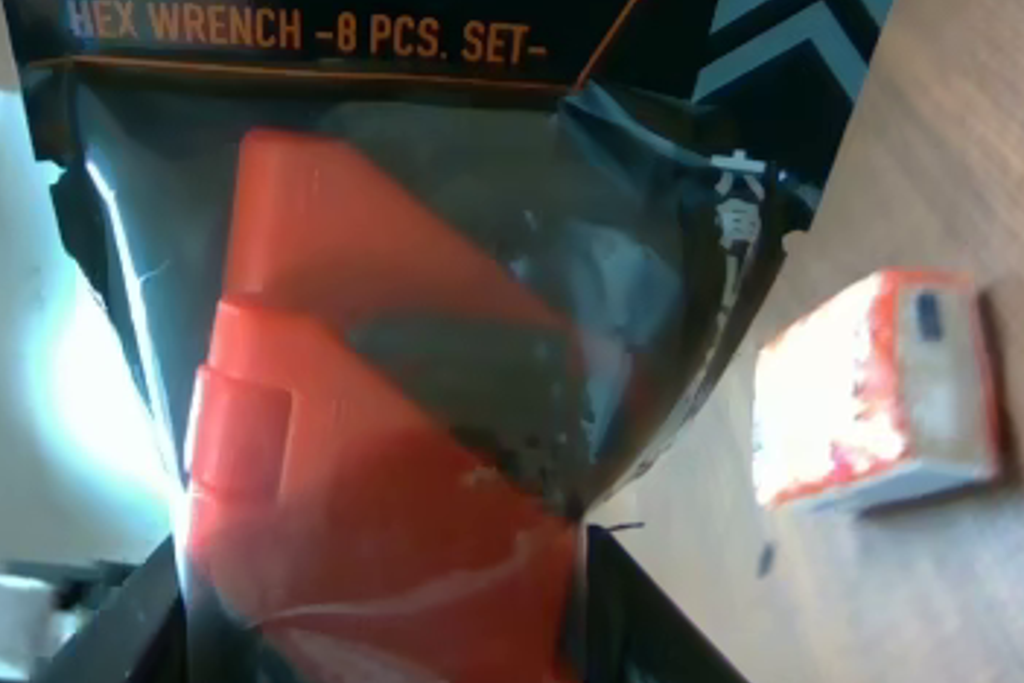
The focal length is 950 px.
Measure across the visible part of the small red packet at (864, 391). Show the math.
True span ≈ 6.6 cm
Edges: (753, 412), (988, 368)
Apparent span = sqrt((988 - 753)^2 + (412 - 368)^2) = 239 px
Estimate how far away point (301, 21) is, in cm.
8.6
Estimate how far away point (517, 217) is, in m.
0.088
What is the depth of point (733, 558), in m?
0.358
